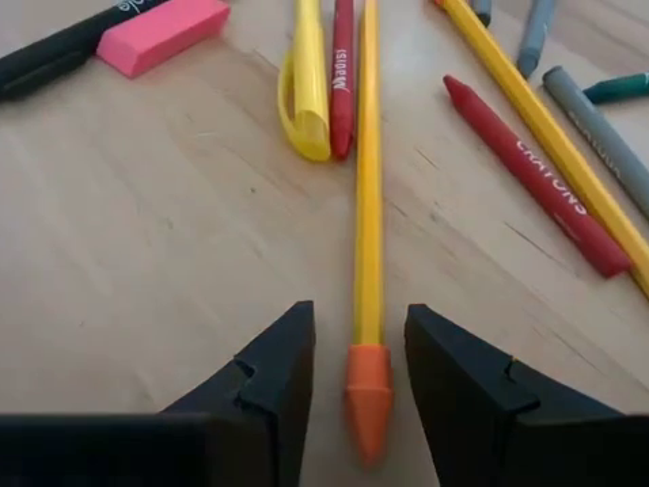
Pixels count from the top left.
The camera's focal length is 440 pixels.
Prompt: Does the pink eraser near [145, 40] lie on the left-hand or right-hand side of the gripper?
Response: left

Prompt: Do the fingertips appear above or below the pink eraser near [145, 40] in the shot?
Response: below

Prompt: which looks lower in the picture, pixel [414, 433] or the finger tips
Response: pixel [414, 433]

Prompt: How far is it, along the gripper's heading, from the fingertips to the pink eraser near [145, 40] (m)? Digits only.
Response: 0.074

